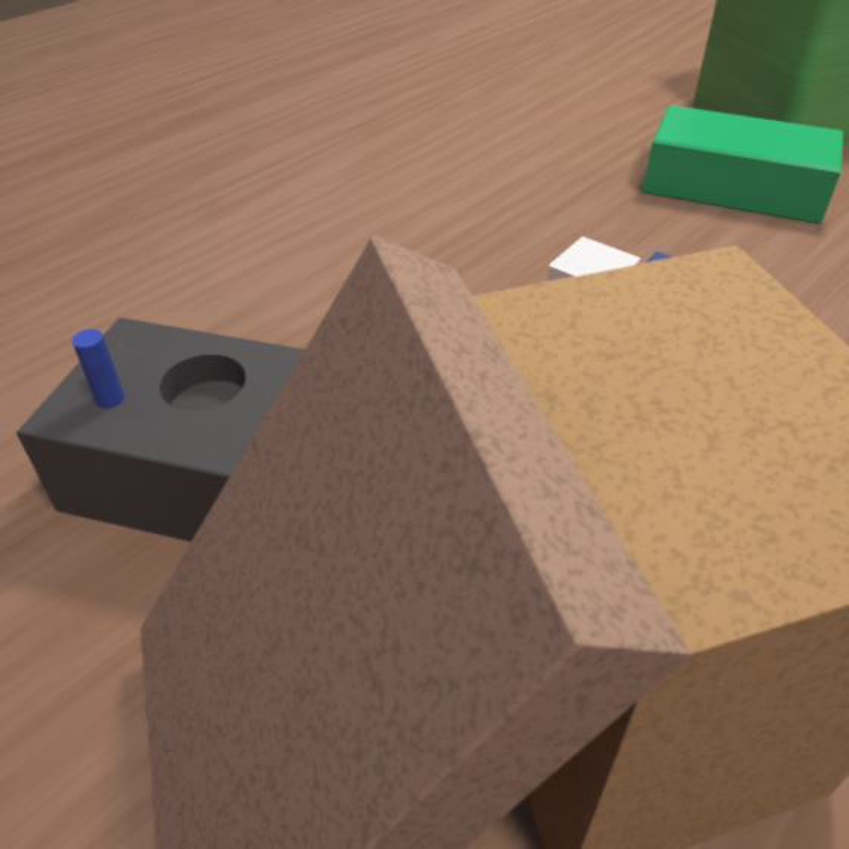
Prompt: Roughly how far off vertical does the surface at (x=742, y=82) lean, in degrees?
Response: 0°.

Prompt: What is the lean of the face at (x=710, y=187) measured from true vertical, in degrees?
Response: 0°.

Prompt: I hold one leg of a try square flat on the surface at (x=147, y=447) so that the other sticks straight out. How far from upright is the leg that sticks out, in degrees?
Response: 0°.

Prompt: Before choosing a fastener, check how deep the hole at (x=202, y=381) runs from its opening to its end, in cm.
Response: 1.0 centimeters.

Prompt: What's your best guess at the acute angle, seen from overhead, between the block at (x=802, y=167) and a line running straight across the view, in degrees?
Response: 22°.

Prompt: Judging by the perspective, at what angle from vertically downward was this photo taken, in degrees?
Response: 46°.

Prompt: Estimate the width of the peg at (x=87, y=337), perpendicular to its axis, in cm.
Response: 0.7 centimeters.

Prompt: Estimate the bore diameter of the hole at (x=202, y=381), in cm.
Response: 2.3 centimeters.

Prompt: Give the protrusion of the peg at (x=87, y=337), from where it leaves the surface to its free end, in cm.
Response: 2.1 centimeters.

